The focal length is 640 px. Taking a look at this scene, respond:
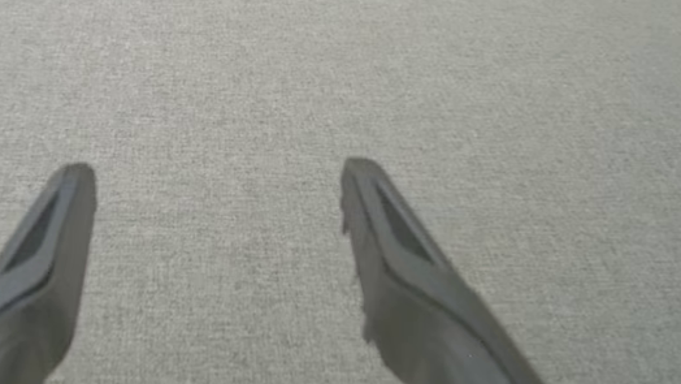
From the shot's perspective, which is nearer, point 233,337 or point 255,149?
point 233,337

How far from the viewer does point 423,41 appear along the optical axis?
1.093ft

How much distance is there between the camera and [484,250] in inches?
9.52

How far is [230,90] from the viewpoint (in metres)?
0.274

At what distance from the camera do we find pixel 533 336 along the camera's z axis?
8.83 inches

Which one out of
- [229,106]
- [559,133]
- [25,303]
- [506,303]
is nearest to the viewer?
[25,303]

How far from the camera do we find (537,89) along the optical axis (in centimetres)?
31.9

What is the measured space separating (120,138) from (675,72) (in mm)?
286

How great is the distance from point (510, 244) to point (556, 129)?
77 mm

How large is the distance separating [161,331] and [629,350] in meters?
0.151

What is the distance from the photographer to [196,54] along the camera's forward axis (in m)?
0.288

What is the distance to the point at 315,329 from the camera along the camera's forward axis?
0.675 feet

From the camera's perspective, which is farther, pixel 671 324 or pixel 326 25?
pixel 326 25

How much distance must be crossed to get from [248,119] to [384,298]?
18.7 centimetres

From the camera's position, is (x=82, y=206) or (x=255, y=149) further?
(x=255, y=149)

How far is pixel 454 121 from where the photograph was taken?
0.946 feet

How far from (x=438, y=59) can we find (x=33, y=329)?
27.5cm

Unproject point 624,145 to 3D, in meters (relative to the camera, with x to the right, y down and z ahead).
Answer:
(0.121, -0.021, 0.300)

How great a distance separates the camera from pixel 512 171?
27.4cm

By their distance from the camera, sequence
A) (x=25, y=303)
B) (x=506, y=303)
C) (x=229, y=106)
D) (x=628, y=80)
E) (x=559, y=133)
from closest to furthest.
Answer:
(x=25, y=303)
(x=506, y=303)
(x=229, y=106)
(x=559, y=133)
(x=628, y=80)

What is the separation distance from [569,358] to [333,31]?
7.22 inches

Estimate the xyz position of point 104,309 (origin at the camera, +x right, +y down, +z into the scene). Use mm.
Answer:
(-73, 37, 192)

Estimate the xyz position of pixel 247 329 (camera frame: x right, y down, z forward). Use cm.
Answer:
(-2.9, 4.3, 20.0)
